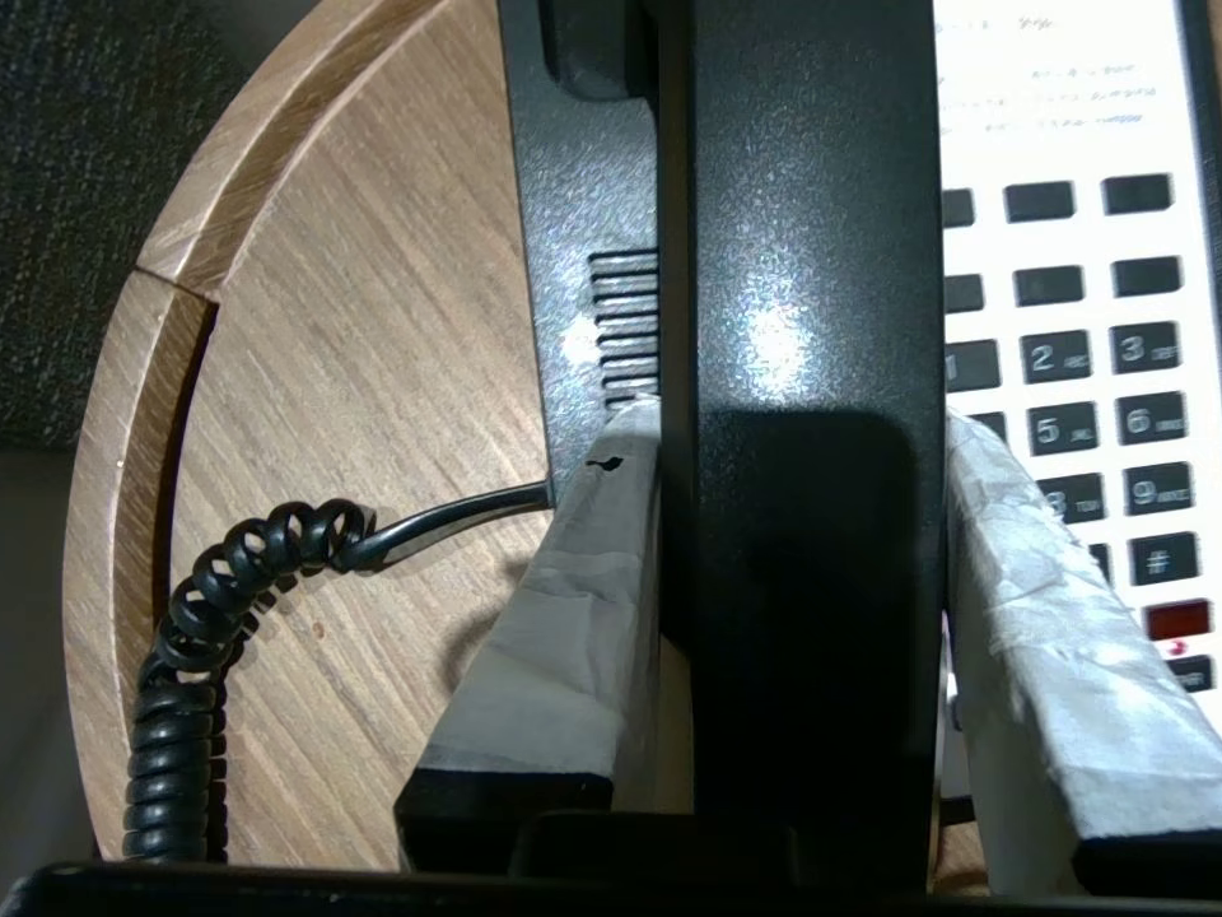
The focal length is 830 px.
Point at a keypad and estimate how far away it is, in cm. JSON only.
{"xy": [1054, 352], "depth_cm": 17.9}
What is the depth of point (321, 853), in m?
0.198
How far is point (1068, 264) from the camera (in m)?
0.179
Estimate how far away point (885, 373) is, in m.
0.114
